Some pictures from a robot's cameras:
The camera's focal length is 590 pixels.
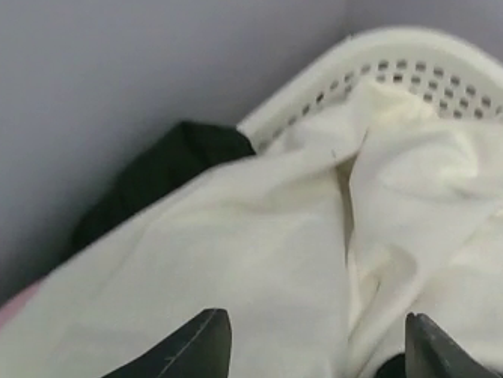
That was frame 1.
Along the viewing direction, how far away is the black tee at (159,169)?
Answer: 30.6 centimetres
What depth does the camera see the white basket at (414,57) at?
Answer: 34.6 centimetres
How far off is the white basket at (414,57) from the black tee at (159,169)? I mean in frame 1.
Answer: 16.3 centimetres
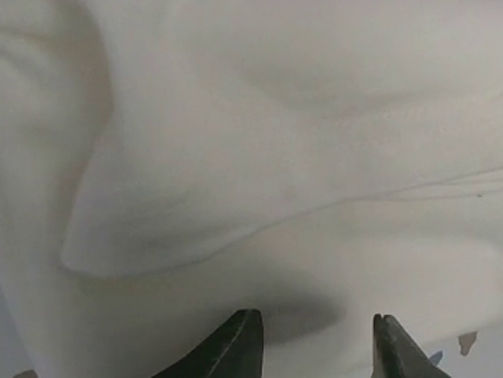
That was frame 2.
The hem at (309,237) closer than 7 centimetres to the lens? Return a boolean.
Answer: False
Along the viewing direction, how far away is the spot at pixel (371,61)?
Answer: 12.8 centimetres
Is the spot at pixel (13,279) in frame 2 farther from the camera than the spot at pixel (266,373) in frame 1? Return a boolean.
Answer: False
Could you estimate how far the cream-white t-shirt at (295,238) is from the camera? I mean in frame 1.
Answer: 29.5 centimetres
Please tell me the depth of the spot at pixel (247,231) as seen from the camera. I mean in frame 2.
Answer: 13.5 centimetres
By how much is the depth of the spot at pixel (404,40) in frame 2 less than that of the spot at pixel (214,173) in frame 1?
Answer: 16.7 centimetres
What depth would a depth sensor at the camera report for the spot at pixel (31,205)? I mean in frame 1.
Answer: 29.1 centimetres
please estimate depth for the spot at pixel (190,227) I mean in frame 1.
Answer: 28.3 centimetres
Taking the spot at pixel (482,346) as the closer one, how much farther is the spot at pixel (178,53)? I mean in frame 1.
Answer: 6.3 centimetres
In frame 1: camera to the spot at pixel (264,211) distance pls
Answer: 30.0 centimetres
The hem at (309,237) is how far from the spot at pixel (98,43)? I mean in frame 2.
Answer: 6.9 centimetres
